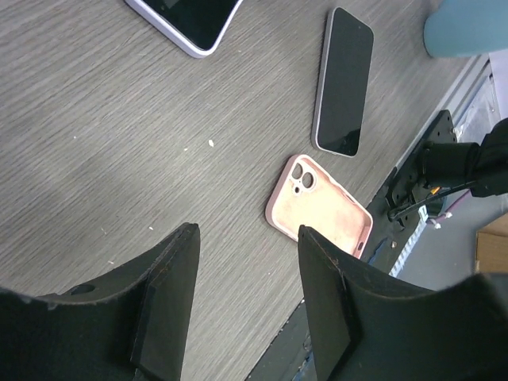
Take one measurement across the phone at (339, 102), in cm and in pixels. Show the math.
Real size ≈ 14.5 cm
Endpoints: (333, 153), (352, 16)
Size in the image = √((352 - 333)² + (153 - 16)²) = 138 px
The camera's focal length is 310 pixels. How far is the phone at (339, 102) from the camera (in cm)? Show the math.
Depth = focal length × real size / size in the image = 310 × 14.5 / 138 = 32.6 cm
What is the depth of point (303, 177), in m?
0.314
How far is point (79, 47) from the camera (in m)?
0.190
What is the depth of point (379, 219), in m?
0.399
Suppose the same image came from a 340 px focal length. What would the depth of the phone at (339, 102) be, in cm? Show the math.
Depth = focal length × real size / size in the image = 340 × 14.5 / 138 = 35.7 cm
